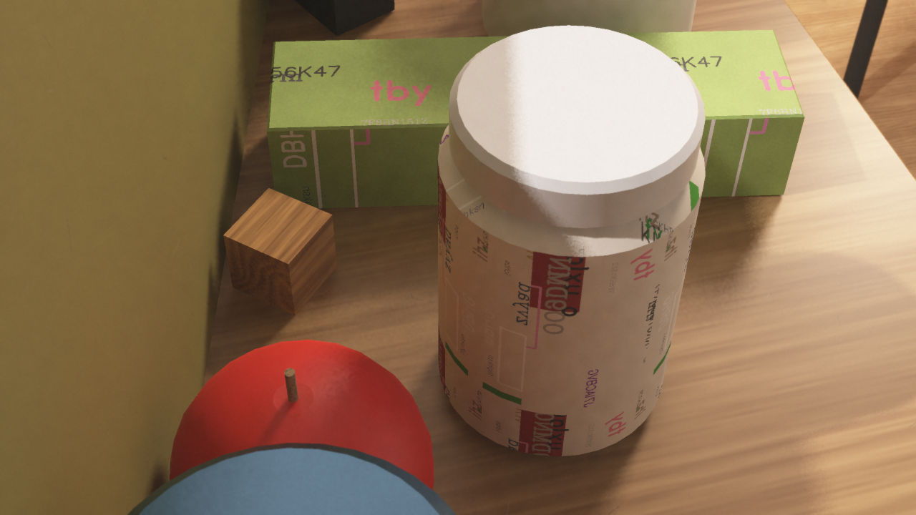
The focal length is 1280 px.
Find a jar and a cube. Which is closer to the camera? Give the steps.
Jar: at (564, 234), depth ≈ 30.5 cm
Cube: at (281, 251), depth ≈ 39.4 cm
Comparison: 30.5 < 39.4
Closer to the camera: jar
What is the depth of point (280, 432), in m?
0.30
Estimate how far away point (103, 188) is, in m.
0.28
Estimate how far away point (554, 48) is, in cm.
32.6
